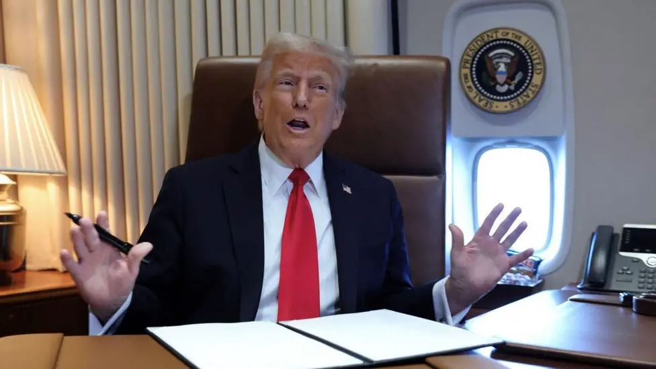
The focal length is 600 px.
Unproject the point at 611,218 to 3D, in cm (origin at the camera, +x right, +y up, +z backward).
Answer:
(96, -11, -203)

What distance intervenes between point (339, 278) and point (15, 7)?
5.07ft

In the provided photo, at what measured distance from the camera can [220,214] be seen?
134 cm

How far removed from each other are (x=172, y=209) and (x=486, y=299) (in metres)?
1.16

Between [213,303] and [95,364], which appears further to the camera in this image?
[213,303]

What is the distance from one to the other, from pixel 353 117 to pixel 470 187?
0.83 metres

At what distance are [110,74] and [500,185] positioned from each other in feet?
4.86

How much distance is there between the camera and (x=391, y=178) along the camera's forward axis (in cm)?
165

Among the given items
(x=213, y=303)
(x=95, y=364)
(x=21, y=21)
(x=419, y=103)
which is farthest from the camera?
(x=21, y=21)

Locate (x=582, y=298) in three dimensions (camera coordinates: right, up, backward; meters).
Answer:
(0.49, -0.22, -1.14)

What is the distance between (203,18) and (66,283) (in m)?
0.99

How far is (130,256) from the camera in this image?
38.4 inches

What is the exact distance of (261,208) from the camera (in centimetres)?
136

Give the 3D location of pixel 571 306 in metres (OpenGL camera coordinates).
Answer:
(0.43, -0.22, -1.06)

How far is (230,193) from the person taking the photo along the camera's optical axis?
1.37m

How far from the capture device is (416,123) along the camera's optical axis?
1.61 metres

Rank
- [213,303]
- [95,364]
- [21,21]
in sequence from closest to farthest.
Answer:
1. [95,364]
2. [213,303]
3. [21,21]

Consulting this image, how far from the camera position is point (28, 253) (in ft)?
6.83

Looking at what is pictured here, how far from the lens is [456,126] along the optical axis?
7.30ft

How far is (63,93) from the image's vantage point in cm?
207

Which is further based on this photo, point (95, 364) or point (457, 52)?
point (457, 52)

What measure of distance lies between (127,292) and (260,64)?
75 centimetres
